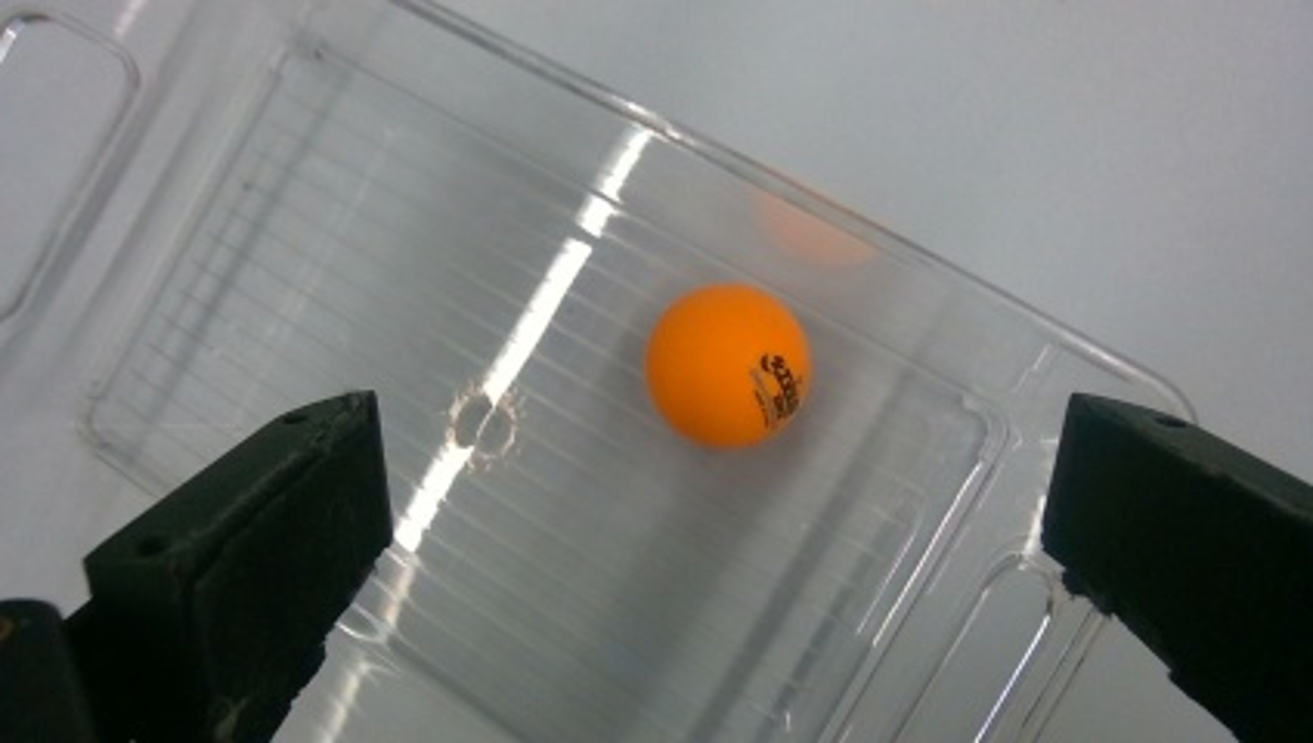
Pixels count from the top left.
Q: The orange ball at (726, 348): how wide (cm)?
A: About 3.9 cm
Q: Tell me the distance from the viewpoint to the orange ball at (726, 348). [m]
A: About 0.155 m
